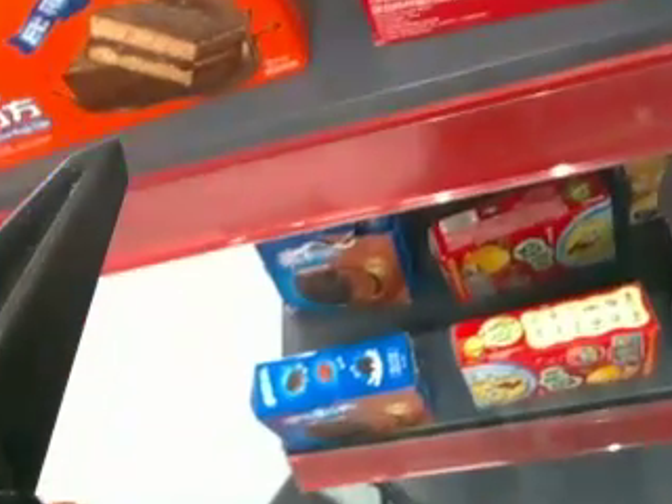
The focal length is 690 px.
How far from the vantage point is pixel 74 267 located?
10.4 centimetres

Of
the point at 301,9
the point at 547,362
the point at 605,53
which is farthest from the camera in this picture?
the point at 547,362

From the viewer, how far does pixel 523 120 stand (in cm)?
25.1

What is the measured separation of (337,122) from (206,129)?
0.055 metres

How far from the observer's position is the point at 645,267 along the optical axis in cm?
60.5

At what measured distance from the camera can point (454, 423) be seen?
0.584 meters

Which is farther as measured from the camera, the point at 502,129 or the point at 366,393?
the point at 366,393

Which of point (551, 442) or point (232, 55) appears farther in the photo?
point (551, 442)

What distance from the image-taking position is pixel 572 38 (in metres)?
0.241

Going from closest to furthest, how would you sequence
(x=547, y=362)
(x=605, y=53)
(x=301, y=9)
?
1. (x=605, y=53)
2. (x=301, y=9)
3. (x=547, y=362)

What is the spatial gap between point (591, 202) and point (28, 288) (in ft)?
1.741

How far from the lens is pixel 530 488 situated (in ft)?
3.161

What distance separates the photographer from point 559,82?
0.243 metres

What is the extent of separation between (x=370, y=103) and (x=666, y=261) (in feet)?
1.460

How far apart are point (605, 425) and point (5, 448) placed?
1.853ft

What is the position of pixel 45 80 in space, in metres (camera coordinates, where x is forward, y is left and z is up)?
(0.270, 0.115, 0.068)

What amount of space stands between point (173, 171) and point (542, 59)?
0.492 feet

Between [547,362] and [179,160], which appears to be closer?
[179,160]

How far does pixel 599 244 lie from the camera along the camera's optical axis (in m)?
0.595

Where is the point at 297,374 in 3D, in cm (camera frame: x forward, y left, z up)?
(57.0, 3.1, -9.9)

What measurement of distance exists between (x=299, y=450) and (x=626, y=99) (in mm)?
459

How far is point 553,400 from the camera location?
1.879ft

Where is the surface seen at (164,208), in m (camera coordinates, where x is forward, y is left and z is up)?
(0.288, 0.071, 0.018)
